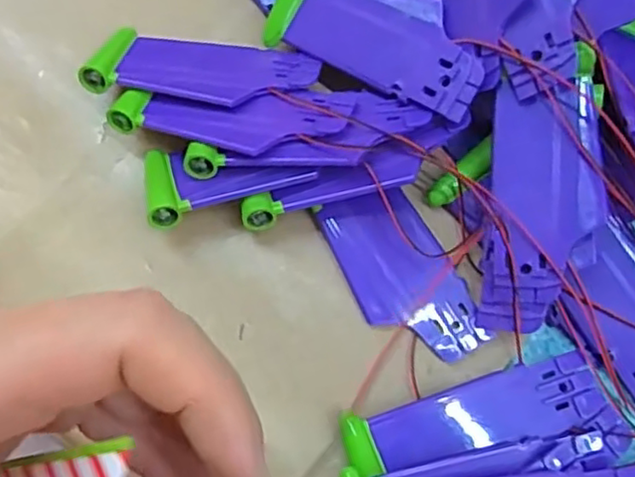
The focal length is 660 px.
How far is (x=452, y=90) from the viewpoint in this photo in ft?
0.774

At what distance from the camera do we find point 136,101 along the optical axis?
0.255 meters

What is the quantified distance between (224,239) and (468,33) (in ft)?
0.390

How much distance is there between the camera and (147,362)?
0.414ft

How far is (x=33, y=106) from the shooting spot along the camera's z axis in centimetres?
27.6

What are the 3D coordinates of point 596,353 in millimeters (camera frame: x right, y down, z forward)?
(100, 41, 238)

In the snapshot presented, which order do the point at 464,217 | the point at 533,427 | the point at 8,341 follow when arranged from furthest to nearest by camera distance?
1. the point at 464,217
2. the point at 533,427
3. the point at 8,341

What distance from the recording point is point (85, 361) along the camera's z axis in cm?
12.5

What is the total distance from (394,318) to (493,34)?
0.108 metres

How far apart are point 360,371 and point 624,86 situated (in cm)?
13.4

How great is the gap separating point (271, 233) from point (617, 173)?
0.430ft

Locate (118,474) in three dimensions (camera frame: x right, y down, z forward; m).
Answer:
(-0.039, 0.047, 0.129)

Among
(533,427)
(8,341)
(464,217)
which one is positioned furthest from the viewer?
(464,217)

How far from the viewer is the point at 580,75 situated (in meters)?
0.230

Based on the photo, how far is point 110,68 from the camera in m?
0.258

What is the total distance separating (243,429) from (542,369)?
13.8 centimetres

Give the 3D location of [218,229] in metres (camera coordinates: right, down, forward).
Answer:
(-0.039, -0.004, 0.261)

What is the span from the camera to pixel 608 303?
23.4 centimetres

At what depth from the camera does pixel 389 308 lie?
0.817 feet

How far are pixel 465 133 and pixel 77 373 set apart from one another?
0.598ft

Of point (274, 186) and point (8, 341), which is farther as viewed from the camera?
point (274, 186)

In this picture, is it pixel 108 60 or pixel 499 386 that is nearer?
pixel 499 386
